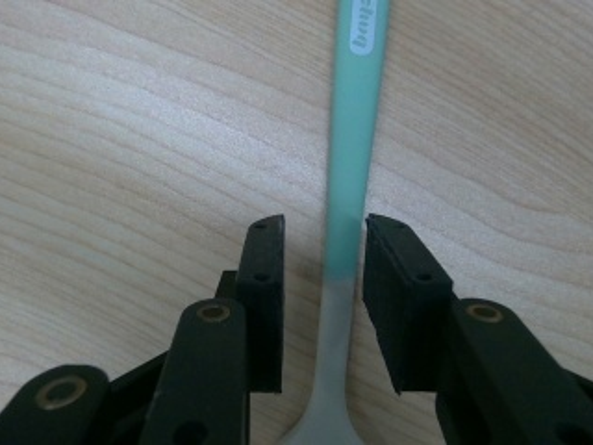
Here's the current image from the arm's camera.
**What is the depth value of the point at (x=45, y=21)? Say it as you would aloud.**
twelve centimetres

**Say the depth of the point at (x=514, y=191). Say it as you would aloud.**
twelve centimetres

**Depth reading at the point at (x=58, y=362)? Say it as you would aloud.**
twelve centimetres

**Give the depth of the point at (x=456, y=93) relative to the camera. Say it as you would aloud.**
twelve centimetres

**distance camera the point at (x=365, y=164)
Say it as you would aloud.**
twelve centimetres

